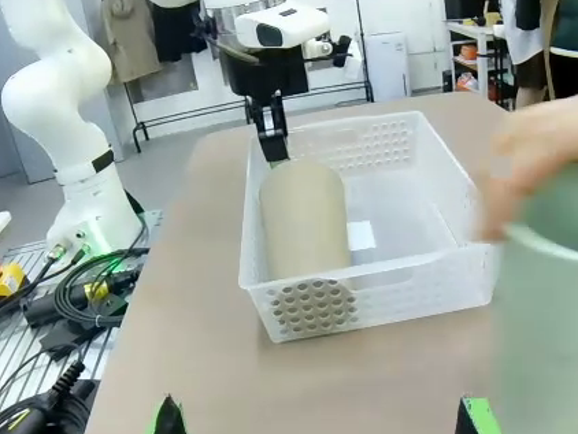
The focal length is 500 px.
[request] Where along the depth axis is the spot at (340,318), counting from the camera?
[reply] Roughly 39.3 centimeters
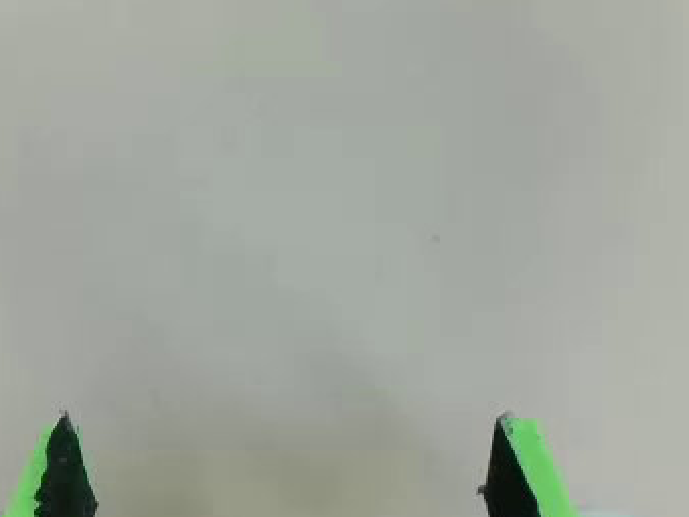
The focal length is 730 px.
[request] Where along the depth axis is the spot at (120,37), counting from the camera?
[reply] Roughly 25.3 centimeters
